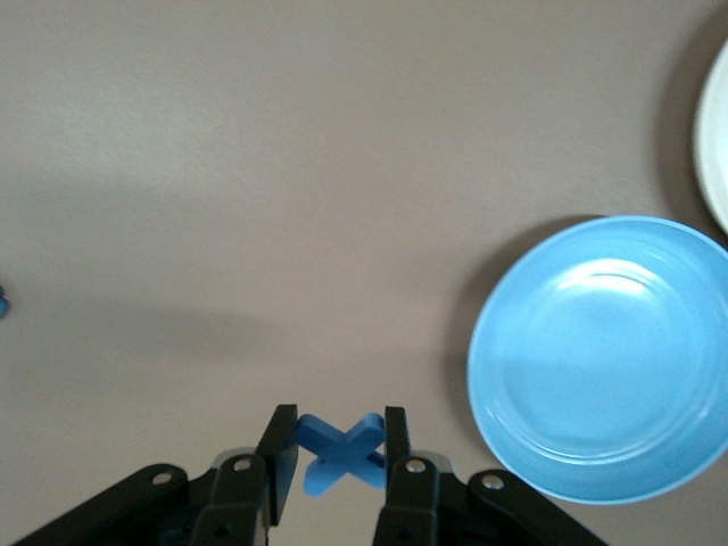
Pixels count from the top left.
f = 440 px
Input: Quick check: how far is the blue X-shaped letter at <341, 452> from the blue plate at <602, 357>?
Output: 233 millimetres
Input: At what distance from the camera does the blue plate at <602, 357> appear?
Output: 306 millimetres
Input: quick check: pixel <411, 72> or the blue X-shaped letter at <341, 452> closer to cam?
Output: the blue X-shaped letter at <341, 452>
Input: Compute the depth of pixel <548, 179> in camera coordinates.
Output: 291 millimetres
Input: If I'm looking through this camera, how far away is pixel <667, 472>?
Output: 306 millimetres
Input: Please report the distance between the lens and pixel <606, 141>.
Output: 287 millimetres
